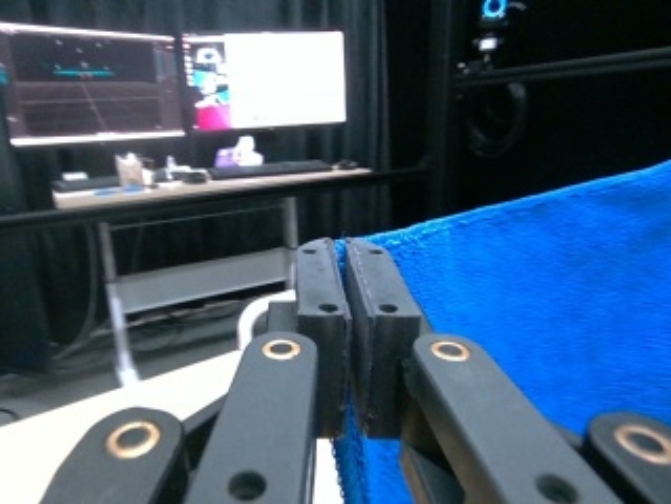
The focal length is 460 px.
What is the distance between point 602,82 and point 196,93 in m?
1.283

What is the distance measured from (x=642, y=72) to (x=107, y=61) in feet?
5.092

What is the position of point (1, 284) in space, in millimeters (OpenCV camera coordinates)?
(-1085, 106, 1375)

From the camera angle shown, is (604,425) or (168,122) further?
(168,122)

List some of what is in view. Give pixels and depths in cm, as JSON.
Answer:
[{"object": "monitors", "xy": [164, 85], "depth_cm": 156.8}]

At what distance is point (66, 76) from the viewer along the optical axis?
1358 mm

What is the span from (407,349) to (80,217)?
108.6 centimetres

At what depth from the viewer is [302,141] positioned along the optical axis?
2358mm

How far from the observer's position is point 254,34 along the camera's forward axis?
1.658m

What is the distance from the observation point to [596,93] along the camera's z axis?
1.315m

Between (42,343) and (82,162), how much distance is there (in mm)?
738

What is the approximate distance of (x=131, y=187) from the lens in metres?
1.266

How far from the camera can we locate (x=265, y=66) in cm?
169.4

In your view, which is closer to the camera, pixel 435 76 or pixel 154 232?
pixel 435 76

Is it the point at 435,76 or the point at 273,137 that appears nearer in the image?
the point at 435,76

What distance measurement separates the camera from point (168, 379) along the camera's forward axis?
0.538m

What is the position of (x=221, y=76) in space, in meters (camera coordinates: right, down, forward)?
(-0.424, -0.647, 1.646)

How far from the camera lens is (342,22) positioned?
90.70 inches
